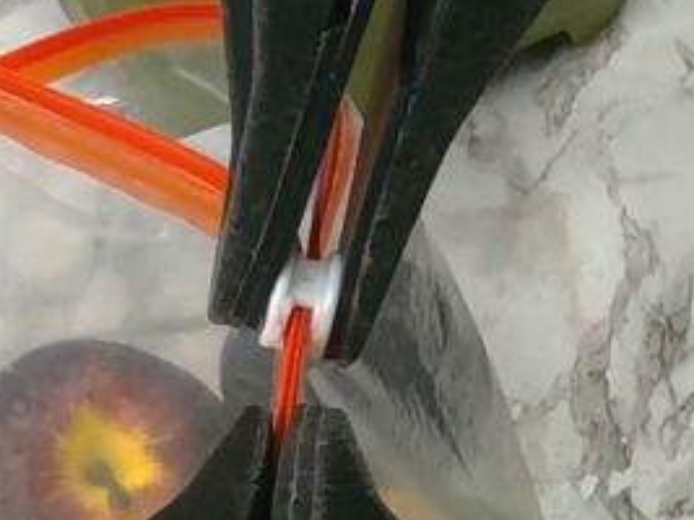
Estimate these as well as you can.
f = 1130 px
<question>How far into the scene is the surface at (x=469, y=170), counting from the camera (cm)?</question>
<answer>47.0</answer>
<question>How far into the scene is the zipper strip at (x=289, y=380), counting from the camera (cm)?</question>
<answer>15.2</answer>
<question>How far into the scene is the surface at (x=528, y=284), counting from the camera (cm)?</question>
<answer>42.6</answer>
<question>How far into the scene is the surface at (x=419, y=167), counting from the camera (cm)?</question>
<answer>14.6</answer>
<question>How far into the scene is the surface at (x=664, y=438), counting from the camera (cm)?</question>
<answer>37.4</answer>
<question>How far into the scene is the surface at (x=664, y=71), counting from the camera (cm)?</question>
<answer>47.9</answer>
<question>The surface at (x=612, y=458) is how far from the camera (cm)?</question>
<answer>37.4</answer>
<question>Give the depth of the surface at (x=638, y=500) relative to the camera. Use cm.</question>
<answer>36.3</answer>
